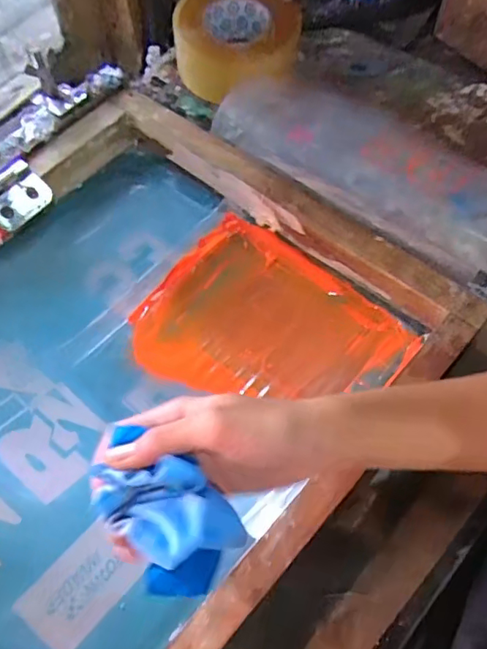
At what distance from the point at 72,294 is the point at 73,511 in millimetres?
213

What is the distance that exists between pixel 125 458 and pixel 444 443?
207 mm

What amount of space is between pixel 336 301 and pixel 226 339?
113 millimetres

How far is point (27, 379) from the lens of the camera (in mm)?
495

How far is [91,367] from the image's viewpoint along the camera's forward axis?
0.500 metres

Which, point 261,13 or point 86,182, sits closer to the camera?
point 86,182

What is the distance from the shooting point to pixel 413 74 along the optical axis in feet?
2.231

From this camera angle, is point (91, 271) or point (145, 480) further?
point (91, 271)

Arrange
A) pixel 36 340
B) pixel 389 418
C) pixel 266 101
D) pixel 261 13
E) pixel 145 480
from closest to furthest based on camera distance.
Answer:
1. pixel 145 480
2. pixel 389 418
3. pixel 36 340
4. pixel 266 101
5. pixel 261 13

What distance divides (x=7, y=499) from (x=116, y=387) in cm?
13.1

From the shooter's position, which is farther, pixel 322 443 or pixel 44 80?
pixel 44 80

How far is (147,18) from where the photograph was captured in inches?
33.04

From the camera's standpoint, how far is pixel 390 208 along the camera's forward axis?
1.908 ft

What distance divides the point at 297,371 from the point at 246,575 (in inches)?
7.76

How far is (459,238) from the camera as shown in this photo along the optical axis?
0.560m

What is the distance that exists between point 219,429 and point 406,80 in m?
0.542

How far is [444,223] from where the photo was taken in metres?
0.571

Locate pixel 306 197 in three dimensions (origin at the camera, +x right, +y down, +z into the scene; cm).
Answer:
(6.1, -11.7, 54.8)

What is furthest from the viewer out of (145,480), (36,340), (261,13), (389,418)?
(261,13)

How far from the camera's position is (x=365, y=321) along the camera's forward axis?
1.689 ft

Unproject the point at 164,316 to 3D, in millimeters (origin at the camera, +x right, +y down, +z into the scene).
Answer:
(-74, -4, 521)

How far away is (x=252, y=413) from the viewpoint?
30.8 centimetres

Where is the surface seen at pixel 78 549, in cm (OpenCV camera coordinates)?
(-13.4, 18.4, 41.6)
